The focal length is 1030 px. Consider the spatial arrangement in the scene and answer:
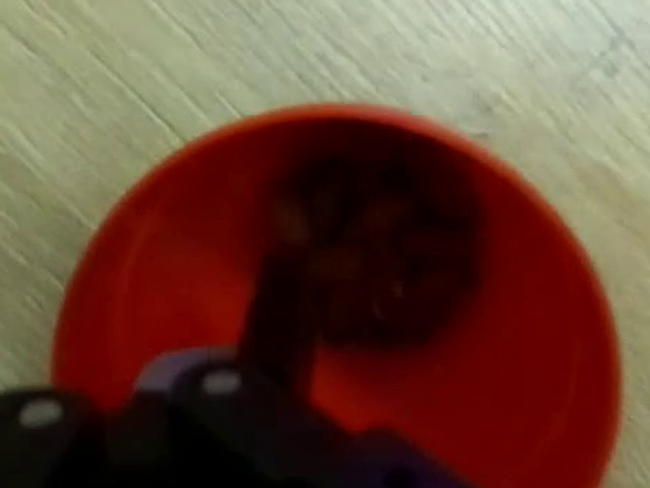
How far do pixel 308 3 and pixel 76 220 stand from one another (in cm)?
8.3

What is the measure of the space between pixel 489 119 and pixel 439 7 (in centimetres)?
3.1

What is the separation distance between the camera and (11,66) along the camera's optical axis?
267mm

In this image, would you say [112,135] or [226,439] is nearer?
[226,439]

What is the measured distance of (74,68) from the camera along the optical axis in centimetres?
26.5

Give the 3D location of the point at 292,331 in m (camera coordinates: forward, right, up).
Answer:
(0.132, -0.004, -0.011)

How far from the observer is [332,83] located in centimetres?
26.0

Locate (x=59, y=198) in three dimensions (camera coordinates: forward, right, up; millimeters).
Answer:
(272, -69, 12)

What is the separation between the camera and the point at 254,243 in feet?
0.849

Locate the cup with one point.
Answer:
(509, 391)

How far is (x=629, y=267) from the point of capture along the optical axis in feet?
0.857

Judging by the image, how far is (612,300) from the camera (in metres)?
0.263

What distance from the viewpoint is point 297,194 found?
0.839 feet

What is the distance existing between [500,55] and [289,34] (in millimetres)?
54

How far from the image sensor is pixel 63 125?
0.881ft

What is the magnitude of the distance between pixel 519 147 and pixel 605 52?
0.032m
